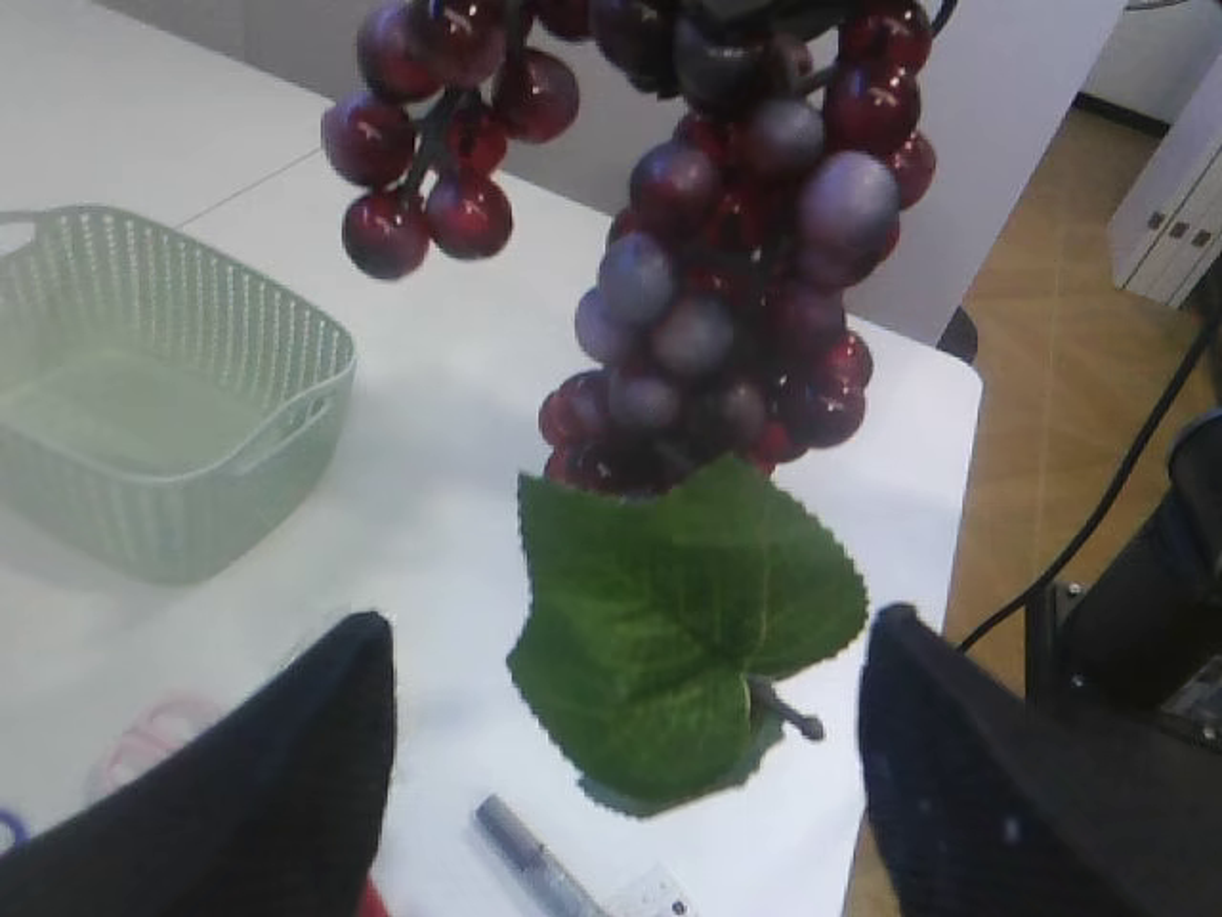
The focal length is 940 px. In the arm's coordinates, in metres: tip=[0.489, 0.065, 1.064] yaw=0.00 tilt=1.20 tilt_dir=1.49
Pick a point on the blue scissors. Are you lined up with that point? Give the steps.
Blue scissors: pixel (10, 830)
Where the gripper would land if it went straight down: below the picture
Offset right in the picture ≈ -0.178 m
Offset up in the picture ≈ 0.095 m
Picture right, in the arm's axes = (cos(yaw), sin(yaw)) = (cos(0.00), sin(0.00)) = (1.000, 0.000)
Picture up, in the arm's axes = (-sin(yaw), cos(yaw)) = (0.000, 1.000)
Move = offset right × picture right + offset up × picture up = -0.178 × (1.000, 0.000) + 0.095 × (0.000, 1.000) = (-0.178, 0.095) m
Goal = tip + move = (0.489, 0.065) + (-0.178, 0.095) = (0.311, 0.160) m
Distance to move = √((-0.178)² + 0.095²) = 0.202 m
Lined up (within 0.02 m)? 0.202 ≥ 0.02, so no
